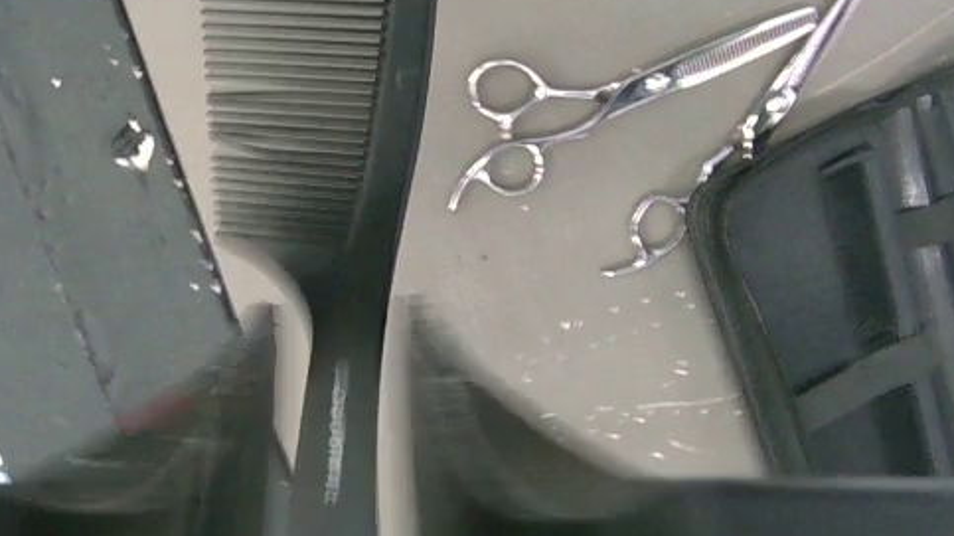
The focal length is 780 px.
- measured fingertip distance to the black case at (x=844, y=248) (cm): 27
